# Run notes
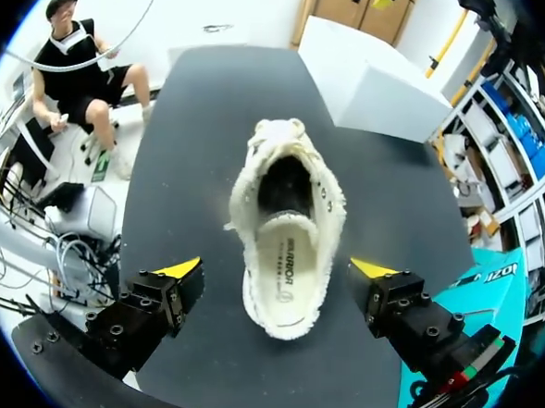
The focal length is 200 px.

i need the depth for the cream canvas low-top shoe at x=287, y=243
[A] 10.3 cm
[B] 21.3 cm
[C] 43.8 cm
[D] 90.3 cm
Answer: [B] 21.3 cm
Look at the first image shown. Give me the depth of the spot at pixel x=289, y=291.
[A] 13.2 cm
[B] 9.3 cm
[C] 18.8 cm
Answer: [C] 18.8 cm
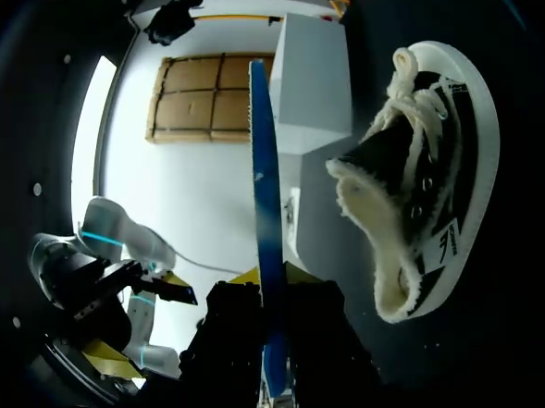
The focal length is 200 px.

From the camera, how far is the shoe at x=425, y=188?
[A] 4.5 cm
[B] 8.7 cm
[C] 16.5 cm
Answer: [B] 8.7 cm
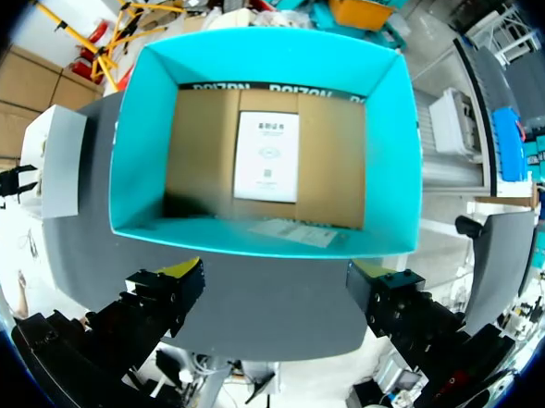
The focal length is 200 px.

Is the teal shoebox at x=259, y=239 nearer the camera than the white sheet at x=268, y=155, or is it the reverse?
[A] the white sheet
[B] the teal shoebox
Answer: [B] the teal shoebox
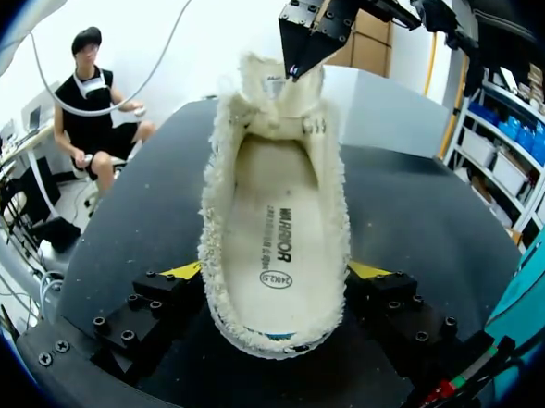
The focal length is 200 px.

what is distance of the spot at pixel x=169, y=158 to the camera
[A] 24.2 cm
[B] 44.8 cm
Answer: [A] 24.2 cm
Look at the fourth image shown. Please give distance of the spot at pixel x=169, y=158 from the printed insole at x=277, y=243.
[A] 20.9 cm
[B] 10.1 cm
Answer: [A] 20.9 cm
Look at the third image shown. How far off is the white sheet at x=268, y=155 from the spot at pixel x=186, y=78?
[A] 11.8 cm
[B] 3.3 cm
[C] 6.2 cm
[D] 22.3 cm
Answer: [D] 22.3 cm
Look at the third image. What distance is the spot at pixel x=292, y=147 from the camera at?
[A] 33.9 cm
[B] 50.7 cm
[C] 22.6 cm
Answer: [A] 33.9 cm
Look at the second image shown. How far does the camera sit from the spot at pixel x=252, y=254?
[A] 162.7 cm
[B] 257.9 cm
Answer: [A] 162.7 cm
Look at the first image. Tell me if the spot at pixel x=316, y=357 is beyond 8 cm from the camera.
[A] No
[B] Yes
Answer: [B] Yes
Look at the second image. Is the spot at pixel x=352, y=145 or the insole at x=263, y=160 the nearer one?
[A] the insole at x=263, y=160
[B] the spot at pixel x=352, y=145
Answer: [A] the insole at x=263, y=160
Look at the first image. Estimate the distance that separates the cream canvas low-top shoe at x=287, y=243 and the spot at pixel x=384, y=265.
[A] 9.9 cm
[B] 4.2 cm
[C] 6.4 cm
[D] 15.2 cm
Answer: [D] 15.2 cm
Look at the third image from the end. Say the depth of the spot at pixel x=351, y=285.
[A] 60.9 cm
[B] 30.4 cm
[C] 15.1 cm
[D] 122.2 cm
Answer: [B] 30.4 cm
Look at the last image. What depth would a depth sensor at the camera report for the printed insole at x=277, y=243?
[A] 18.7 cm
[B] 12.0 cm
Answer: [B] 12.0 cm
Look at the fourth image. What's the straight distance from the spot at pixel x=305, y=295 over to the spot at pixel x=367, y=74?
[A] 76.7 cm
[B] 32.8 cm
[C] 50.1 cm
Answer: [B] 32.8 cm
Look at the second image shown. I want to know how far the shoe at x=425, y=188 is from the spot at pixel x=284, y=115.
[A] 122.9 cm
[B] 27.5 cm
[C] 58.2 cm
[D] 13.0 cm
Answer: [B] 27.5 cm
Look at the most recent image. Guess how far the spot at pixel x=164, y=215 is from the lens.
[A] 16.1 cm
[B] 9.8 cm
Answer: [A] 16.1 cm
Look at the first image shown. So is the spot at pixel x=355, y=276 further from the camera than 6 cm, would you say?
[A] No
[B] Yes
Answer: [B] Yes
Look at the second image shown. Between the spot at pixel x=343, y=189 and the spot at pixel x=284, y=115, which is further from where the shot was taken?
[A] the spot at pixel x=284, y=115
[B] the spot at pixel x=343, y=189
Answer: [A] the spot at pixel x=284, y=115
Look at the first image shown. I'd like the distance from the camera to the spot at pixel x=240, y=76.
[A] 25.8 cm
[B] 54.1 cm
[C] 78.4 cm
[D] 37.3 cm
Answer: [D] 37.3 cm
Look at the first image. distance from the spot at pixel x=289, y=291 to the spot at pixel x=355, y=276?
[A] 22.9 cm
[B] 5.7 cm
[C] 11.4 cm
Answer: [C] 11.4 cm
